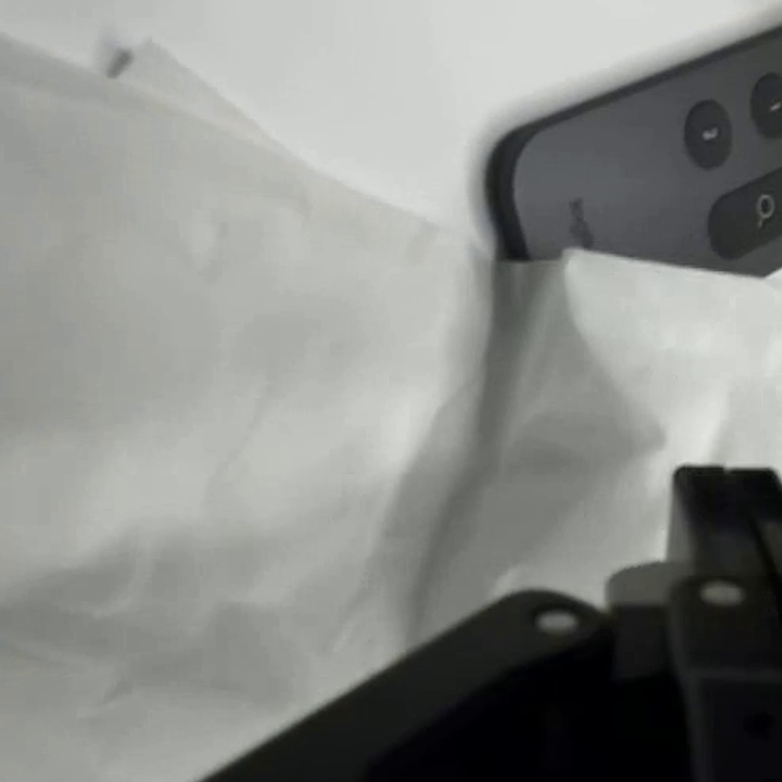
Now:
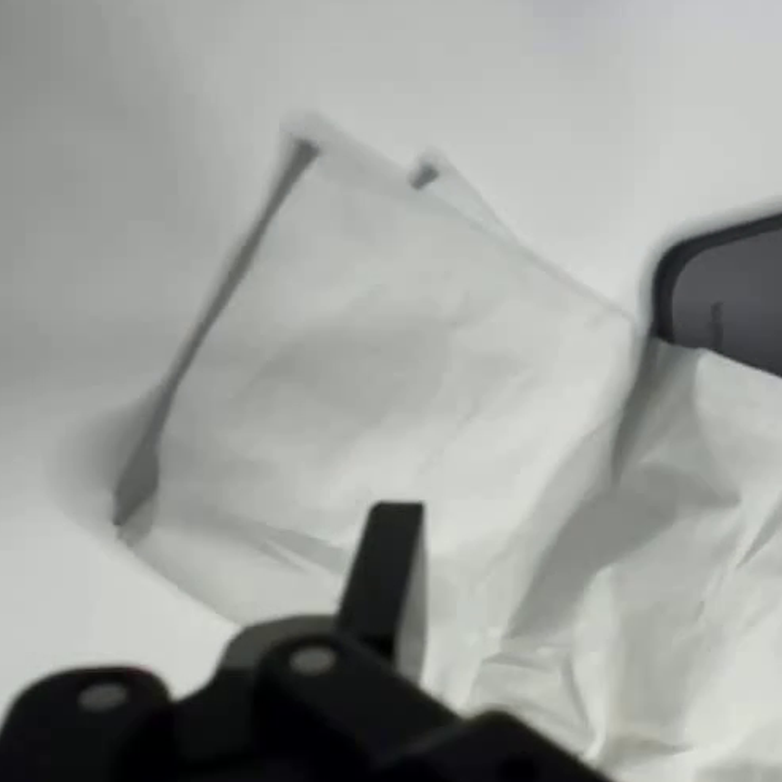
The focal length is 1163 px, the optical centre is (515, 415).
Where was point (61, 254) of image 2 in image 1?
out of view
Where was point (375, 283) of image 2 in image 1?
[74, 224]
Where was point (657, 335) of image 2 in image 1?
[507, 256]
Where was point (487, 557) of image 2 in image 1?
[341, 600]
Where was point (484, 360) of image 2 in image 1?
[270, 320]
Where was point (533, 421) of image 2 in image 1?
[363, 398]
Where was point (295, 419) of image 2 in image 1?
out of view
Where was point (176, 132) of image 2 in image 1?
out of view
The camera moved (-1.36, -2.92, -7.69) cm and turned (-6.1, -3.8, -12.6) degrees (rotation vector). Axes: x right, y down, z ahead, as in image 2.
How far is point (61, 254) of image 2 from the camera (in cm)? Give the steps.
Same point in image 1: out of view, so can't triangulate
Depth by eye ≈ 21.1 cm
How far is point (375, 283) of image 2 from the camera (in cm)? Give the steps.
Same point in image 1: (74, 224)
Lens distortion: small
Corrected for the turn = (74, 224) rotated by (6.1, 3.8, 12.6) degrees = (215, 16)
Shift in y = 16 - 283 = -267 px
Pixels from centre = 16 - 415 = -399 px
Depth = (focal length * move down - pixels from centre * move ahead) / shift = (1163 * (-2.92) - (-399) * (-7.69)) / (-267) = (-3395.96 - 3068.31) / (-267) = -6464.27 / (-267) = 24.2 cm
